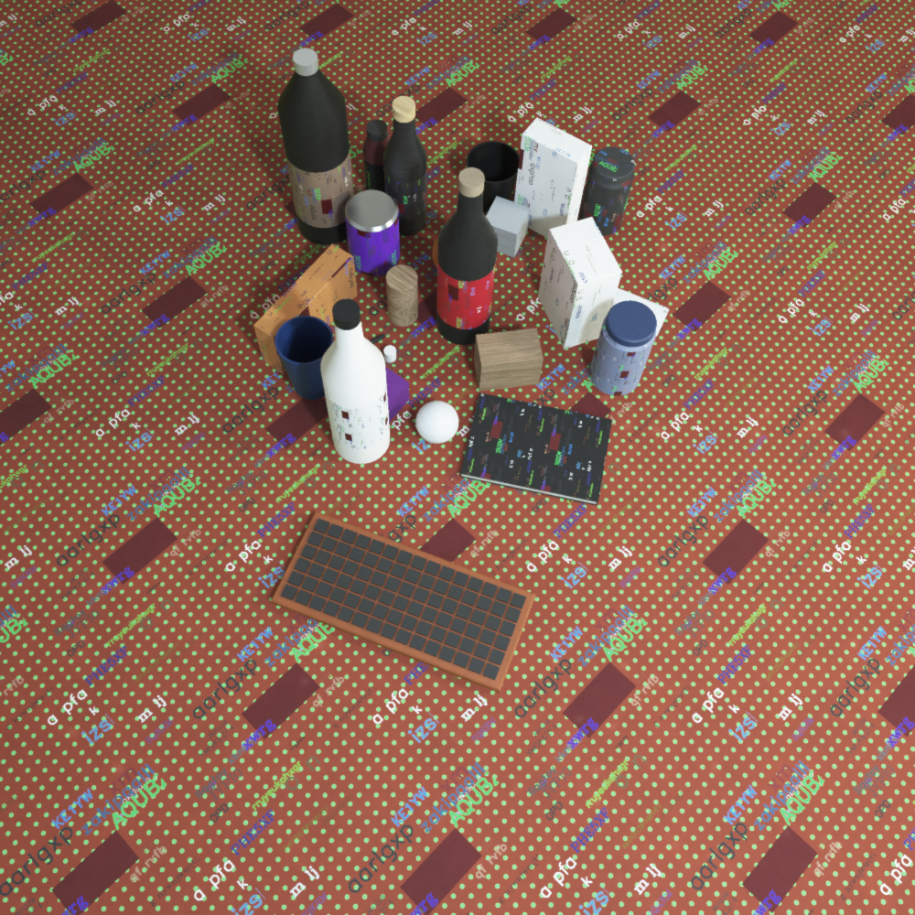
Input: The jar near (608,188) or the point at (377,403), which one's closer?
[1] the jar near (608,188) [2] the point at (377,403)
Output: [2]
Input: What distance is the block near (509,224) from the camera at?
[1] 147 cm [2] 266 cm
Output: [1]
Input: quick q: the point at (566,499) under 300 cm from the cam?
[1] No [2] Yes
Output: [2]
